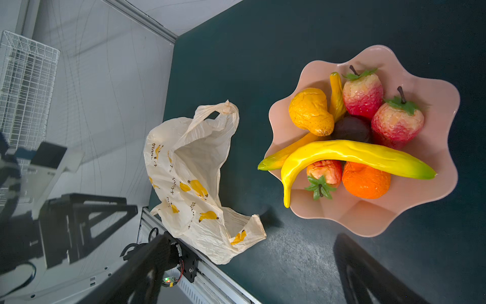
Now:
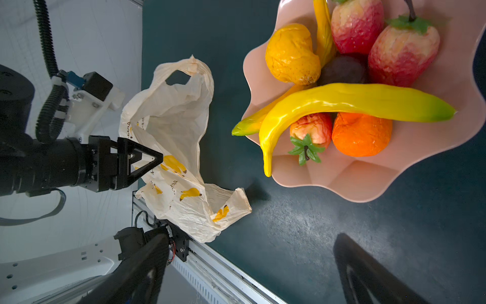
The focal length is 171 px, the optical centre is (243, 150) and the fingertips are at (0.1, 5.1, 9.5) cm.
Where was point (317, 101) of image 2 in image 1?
[332, 152]
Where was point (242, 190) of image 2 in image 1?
[258, 217]
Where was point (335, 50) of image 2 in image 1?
[345, 109]
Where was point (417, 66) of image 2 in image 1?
[408, 135]
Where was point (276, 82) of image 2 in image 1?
[295, 128]
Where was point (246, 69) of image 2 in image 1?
[271, 116]
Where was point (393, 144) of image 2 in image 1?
[392, 191]
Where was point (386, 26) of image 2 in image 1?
[384, 102]
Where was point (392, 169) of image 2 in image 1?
[391, 211]
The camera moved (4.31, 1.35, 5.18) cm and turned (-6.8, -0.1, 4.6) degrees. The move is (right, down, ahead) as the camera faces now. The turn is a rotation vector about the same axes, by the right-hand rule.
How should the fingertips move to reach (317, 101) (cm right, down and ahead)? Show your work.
In image 1: (332, 152)
Lens distortion: small, but non-square pixels can throw off triangulation
Estimated depth ≈ 18.6 cm
Right of the camera ≈ 8.0 cm
Down from the camera ≈ -4.9 cm
From the fingertips = (right, down, depth) − fingertips = (8.0, -4.9, 18.6) − (0.1, 5.1, 9.5) = (7.9, -10.0, 9.1) cm
Would closing now pinch that exact spot? no
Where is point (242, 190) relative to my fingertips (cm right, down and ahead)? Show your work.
In image 1: (258, 217)
Lens distortion: small
Without the rotation = (258, 217) rotated by (6.8, 0.1, -4.6) degrees = (262, 193)
Parallax in x = 262 − 242 = 20 px
Pixels from centre = 262 − 243 = 19 px
Depth = (focal length × move right − pixels from centre × move ahead) ÷ parallax = (171 × 4.31 − 19 × 5.18) ÷ 20 = (737.01 − 98.42) ÷ 20 = 638.59 ÷ 20 = 31.9 cm
Right of the camera ≈ -0.3 cm
Down from the camera ≈ 7.1 cm
From the fingertips = (right, down, depth) − fingertips = (-0.3, 7.1, 31.9) − (0.1, 5.1, 9.5) = (-0.4, 2.0, 22.4) cm
Would closing now pinch that exact spot? no
